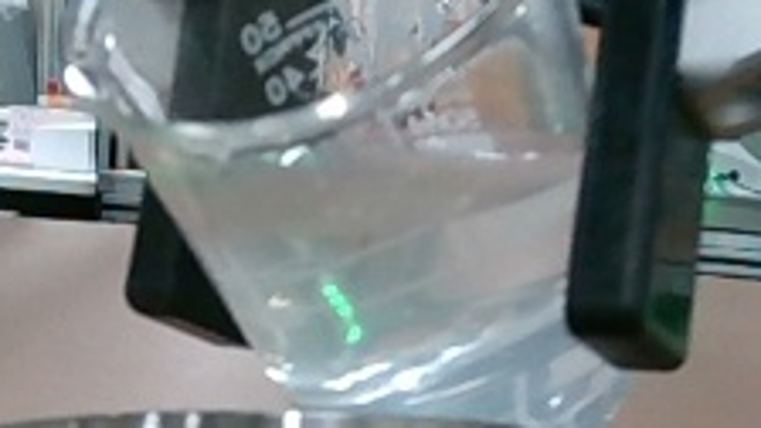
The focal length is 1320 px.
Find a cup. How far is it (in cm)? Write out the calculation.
Location: (348, 83)
Edges: (112, 131), (584, 113)
Span in the image = √((584 − 112)² + (131 − 113)²) = 472 px
Real span ≈ 6.2 cm
Distance from the camera = focal length × real span / span in the image = 1320 × 6.2 / 472 = 17.3 cm
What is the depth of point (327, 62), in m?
0.167
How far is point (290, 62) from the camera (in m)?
0.168
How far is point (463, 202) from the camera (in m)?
0.170
